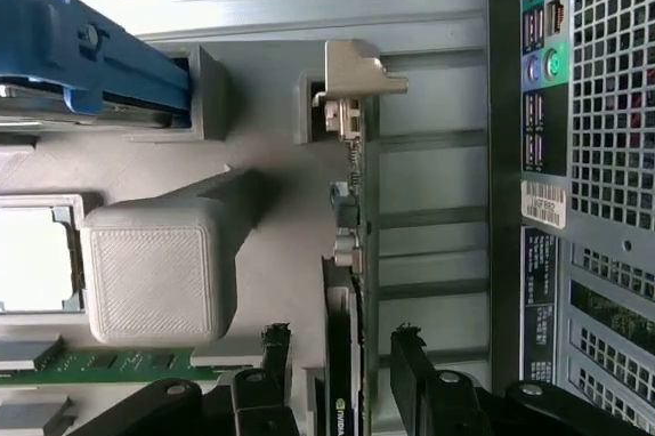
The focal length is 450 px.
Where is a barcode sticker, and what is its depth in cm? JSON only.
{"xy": [541, 207], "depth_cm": 20.0}
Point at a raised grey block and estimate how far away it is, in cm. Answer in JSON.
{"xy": [158, 275], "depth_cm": 8.9}
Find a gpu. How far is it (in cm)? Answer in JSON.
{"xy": [349, 275], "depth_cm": 16.6}
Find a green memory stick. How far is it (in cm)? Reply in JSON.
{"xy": [89, 368], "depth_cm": 22.1}
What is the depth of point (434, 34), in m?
0.220
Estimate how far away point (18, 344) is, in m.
0.230
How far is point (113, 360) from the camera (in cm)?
22.6
